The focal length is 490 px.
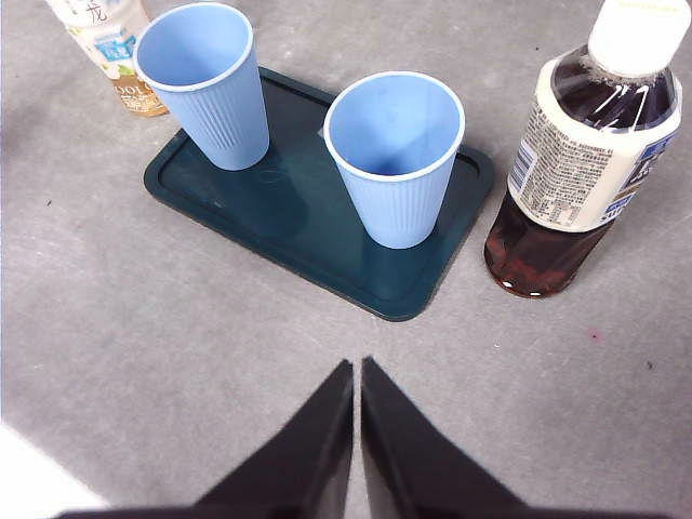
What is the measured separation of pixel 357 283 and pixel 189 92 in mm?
174

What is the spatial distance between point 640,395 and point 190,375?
0.990 feet

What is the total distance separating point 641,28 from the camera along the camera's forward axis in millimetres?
171

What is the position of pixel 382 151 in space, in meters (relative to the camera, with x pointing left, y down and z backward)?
(-0.020, -0.078, -0.360)

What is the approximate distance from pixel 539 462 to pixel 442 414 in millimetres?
63

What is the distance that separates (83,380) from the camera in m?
0.35

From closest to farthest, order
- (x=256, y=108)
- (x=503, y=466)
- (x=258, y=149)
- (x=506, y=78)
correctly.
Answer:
(x=503, y=466) → (x=256, y=108) → (x=258, y=149) → (x=506, y=78)

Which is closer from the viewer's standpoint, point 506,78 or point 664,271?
point 664,271

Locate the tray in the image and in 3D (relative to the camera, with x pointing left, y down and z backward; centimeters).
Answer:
(313, 210), at (3.4, -3.9, -39.5)

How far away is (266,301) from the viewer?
36.9cm

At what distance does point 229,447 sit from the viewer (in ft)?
1.06

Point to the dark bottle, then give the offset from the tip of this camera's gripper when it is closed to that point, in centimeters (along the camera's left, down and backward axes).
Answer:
(584,150), offset (-9.3, -7.4, -7.7)

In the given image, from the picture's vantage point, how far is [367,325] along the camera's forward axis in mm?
352

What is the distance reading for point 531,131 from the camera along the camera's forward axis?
226mm

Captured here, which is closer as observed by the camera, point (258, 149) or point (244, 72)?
point (244, 72)

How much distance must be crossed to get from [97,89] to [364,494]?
449 mm

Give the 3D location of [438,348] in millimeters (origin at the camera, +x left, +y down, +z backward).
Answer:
(-58, 63, -340)

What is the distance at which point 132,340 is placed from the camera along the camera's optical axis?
1.199 ft

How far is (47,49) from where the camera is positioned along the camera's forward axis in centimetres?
52.3
